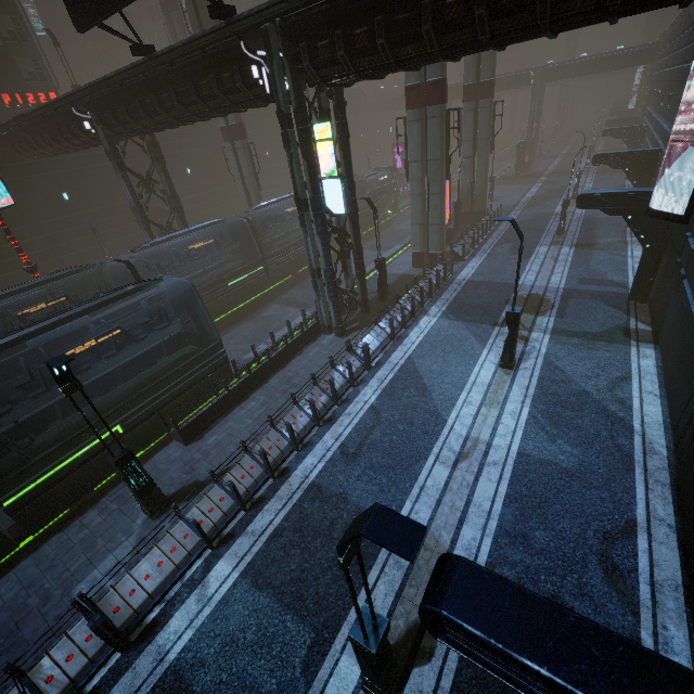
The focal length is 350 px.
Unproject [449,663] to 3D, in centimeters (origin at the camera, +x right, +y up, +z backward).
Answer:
(195, -603, -662)

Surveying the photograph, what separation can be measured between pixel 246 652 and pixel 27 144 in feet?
106

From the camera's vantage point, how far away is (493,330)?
52.7 ft

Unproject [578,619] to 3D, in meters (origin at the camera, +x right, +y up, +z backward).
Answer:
(2.01, -2.37, -3.02)

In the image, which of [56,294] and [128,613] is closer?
[128,613]

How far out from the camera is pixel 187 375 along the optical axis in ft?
43.7

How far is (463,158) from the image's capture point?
85.8 ft

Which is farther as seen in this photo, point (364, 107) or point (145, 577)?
point (364, 107)

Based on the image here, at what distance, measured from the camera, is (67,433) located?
1120 centimetres

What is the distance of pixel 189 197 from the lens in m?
37.1

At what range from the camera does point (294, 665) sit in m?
6.92

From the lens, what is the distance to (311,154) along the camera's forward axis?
1317 centimetres

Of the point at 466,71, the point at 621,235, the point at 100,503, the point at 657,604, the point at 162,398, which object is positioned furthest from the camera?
the point at 466,71

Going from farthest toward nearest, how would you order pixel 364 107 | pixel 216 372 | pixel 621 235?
pixel 364 107, pixel 621 235, pixel 216 372

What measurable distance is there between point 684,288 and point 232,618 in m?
15.9

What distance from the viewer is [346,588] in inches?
313

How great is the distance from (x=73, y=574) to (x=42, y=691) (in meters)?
2.79

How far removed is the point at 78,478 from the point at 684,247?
70.9 ft

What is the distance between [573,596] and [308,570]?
226 inches

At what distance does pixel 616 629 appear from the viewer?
669cm

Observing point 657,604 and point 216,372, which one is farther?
point 216,372

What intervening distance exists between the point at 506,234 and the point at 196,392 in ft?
82.5

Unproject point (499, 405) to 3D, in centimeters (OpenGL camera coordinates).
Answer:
(528, -201, -1203)
